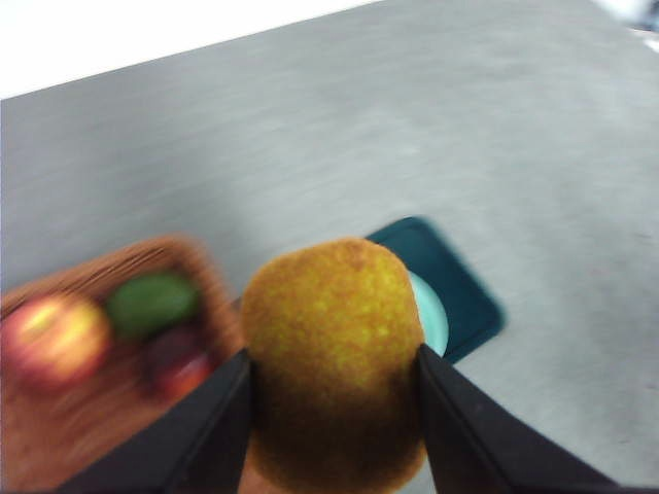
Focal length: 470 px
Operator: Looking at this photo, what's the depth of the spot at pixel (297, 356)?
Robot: Roughly 0.10 m.
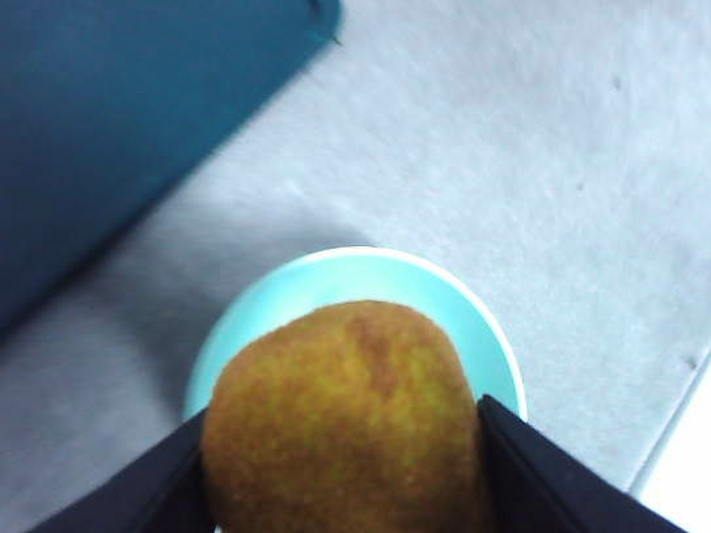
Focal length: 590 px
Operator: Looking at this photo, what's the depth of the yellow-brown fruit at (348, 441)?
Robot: Roughly 0.10 m.
